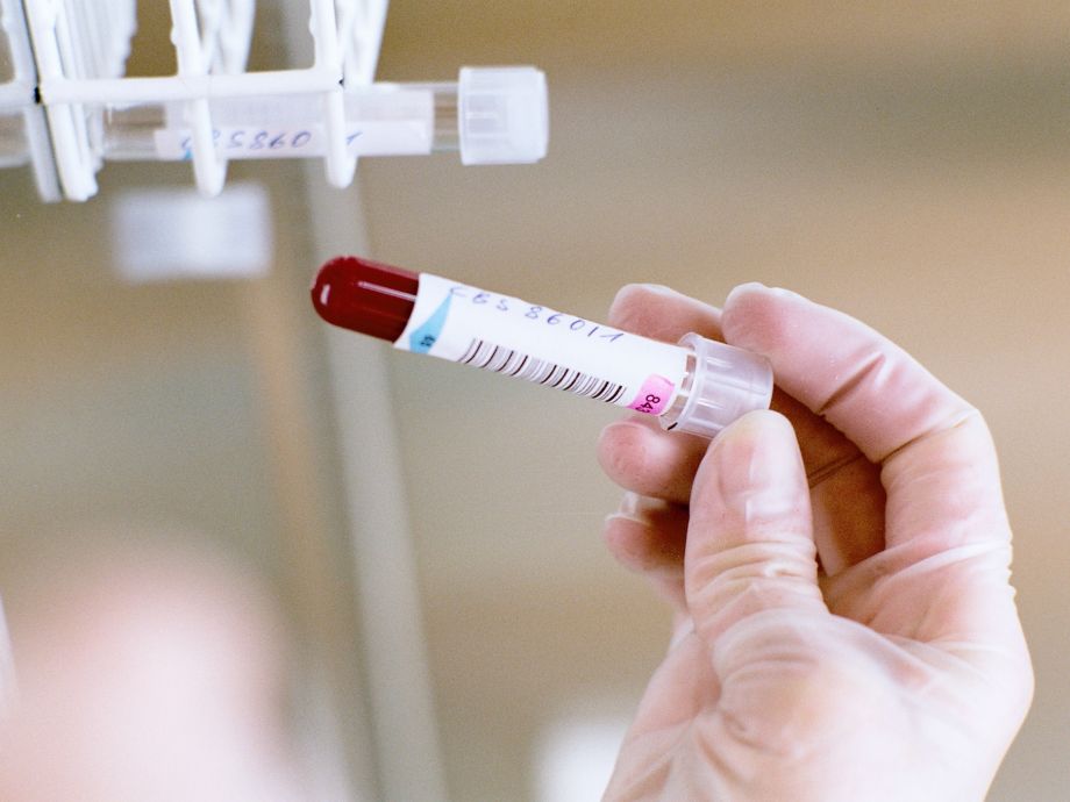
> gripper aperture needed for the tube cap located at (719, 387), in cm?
Close to 1.7 cm.
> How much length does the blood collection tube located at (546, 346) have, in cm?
About 7.7 cm.
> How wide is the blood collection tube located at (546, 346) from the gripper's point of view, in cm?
Just about 1.2 cm.
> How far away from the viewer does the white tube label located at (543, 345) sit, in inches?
The camera is 9.4 in from the white tube label located at (543, 345).
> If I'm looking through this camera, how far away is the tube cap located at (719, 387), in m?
The camera is 0.260 m from the tube cap located at (719, 387).
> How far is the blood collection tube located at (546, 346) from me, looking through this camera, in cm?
24.0 cm.
